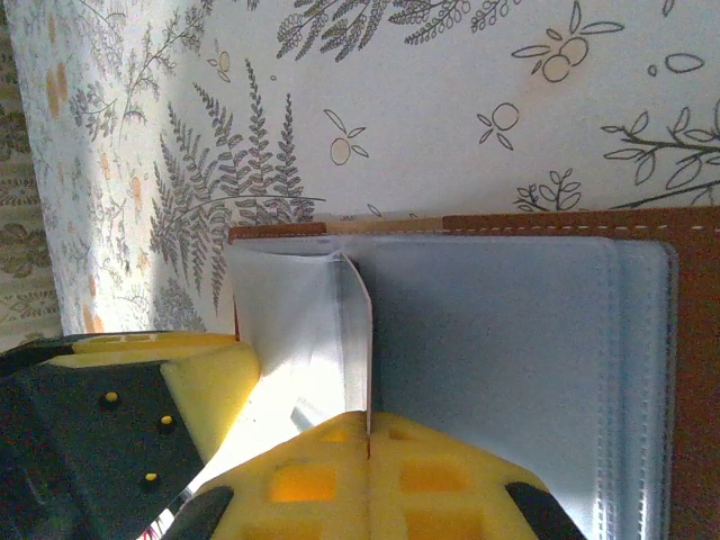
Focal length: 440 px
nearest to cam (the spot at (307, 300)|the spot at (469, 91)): the spot at (469, 91)
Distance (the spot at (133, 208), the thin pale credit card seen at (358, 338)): 21 cm
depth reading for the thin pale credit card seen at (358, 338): 12 cm
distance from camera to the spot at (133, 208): 27 cm
